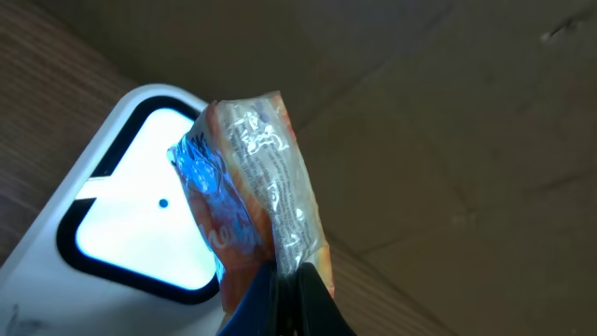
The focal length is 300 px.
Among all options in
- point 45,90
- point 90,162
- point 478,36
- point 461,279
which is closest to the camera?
point 90,162

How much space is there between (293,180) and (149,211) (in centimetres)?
7.8

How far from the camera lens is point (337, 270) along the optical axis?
28.8cm

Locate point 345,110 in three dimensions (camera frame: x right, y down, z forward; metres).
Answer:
(0.036, -0.041, 0.221)

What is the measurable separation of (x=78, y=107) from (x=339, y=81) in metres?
0.18

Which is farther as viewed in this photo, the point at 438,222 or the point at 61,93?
the point at 438,222

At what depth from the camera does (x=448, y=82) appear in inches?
7.28

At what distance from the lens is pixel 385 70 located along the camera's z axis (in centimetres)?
19.2

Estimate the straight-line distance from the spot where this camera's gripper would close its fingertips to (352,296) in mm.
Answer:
216

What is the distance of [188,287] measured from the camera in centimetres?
13.6

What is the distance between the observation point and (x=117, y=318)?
0.13 meters

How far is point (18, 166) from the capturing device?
0.17m

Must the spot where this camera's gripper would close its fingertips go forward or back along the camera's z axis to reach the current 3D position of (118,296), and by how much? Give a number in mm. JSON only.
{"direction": "forward", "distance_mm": 27}

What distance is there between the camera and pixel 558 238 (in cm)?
23.9

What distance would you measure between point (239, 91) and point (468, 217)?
0.21 m

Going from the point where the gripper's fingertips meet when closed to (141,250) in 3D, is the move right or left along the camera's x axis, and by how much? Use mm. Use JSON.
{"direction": "left", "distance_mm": 66}

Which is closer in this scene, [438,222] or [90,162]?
[90,162]

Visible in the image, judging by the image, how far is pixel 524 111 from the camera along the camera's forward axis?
18.2 cm

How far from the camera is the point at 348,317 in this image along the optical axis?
0.884 ft

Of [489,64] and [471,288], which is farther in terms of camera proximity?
[471,288]

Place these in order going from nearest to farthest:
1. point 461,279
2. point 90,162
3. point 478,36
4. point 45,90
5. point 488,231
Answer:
point 90,162
point 478,36
point 45,90
point 488,231
point 461,279

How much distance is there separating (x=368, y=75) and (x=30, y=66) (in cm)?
22.5

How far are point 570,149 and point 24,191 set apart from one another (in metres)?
0.33

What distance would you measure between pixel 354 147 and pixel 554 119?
4.92 inches

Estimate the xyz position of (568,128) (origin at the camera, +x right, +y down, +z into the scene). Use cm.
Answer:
(16.5, -2.3, 18.1)

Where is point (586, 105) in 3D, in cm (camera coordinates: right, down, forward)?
(16.4, -3.5, 16.9)

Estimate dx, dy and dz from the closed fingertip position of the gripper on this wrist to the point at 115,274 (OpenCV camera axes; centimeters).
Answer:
(-7.3, 0.9, 2.7)
